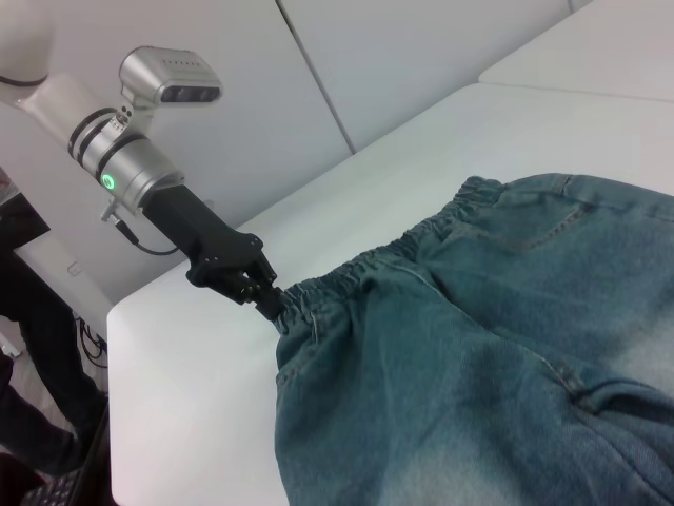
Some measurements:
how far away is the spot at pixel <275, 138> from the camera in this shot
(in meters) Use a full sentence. The z-distance from the camera to the spot at pixel <275, 138> is 0.854 meters.
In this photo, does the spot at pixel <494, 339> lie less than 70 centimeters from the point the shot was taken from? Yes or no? Yes.
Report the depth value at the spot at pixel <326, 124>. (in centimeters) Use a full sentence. The estimated depth of the spot at pixel <326, 124> from the camera is 87.3 centimeters.
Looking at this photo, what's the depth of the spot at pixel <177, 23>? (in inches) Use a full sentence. The spot at pixel <177, 23> has a depth from the camera of 29.7 inches.
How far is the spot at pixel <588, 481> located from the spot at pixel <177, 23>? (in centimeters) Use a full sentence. Taking depth into account, the spot at pixel <588, 481> and the spot at pixel <177, 23> are 65.4 centimeters apart.
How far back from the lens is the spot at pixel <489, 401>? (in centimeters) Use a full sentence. The camera sees the spot at pixel <489, 401> at a depth of 40.6 centimeters.
